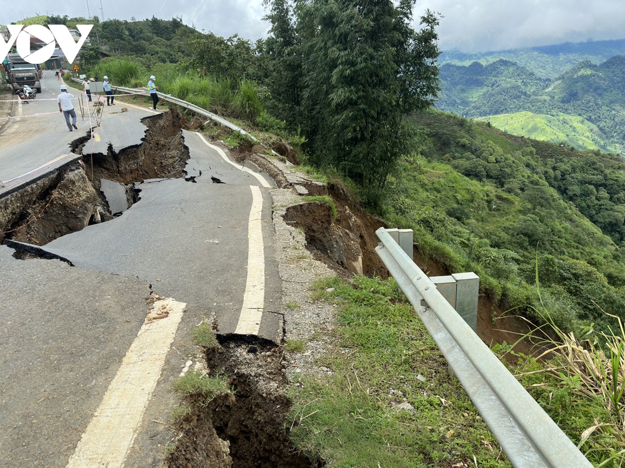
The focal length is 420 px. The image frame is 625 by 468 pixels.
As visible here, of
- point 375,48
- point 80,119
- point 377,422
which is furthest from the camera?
point 80,119

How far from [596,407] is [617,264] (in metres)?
44.7

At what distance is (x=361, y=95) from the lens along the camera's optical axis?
11.4 meters

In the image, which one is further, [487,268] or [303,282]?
[487,268]

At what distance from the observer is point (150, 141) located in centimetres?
1132

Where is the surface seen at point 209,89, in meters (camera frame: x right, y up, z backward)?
(-3.87, 5.44, -15.84)

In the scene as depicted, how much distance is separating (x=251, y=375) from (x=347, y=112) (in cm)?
967

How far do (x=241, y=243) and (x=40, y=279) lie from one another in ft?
6.89

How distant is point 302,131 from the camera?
15831mm

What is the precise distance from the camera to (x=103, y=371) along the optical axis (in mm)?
2698

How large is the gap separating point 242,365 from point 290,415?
0.57 metres

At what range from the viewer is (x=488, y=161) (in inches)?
2592

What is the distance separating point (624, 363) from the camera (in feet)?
7.64

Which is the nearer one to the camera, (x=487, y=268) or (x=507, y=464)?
(x=507, y=464)

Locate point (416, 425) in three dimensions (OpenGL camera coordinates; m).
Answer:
(0.58, -1.07, -2.37)

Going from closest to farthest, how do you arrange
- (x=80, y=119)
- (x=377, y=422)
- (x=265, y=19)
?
1. (x=377, y=422)
2. (x=80, y=119)
3. (x=265, y=19)

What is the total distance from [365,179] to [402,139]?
5.23ft

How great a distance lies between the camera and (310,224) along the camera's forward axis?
6653mm

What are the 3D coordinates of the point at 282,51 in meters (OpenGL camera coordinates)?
(-1.19, 7.26, -16.79)

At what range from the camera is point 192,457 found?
2.18 m

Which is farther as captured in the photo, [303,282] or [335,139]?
[335,139]

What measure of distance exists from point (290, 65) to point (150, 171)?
8643mm

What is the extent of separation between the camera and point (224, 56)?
19.8 meters
